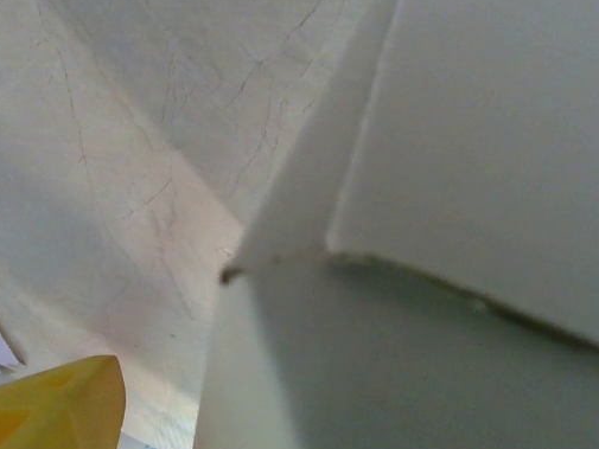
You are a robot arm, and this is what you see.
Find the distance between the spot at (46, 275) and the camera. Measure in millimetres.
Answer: Roughly 354 millimetres.
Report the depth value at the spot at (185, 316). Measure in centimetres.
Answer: Maybe 33.0 centimetres.
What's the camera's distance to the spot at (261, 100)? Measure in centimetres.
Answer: About 17.7 centimetres.
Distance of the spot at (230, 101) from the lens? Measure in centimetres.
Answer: Its depth is about 18.2 centimetres.
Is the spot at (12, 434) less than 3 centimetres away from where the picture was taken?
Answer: No.
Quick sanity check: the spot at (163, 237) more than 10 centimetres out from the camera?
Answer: Yes.
